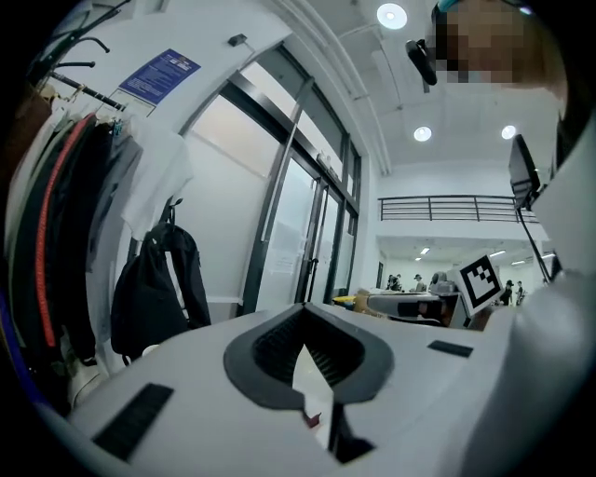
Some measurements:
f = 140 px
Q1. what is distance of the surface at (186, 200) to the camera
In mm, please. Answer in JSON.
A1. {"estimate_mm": 840}

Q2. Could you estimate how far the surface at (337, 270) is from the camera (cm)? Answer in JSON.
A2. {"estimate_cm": 268.9}

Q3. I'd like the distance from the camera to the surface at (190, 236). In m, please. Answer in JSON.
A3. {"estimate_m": 0.519}

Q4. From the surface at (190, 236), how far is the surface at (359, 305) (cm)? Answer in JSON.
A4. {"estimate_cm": 276.1}

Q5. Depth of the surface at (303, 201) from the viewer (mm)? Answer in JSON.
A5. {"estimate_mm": 1816}

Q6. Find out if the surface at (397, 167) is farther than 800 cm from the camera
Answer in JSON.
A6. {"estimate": false}

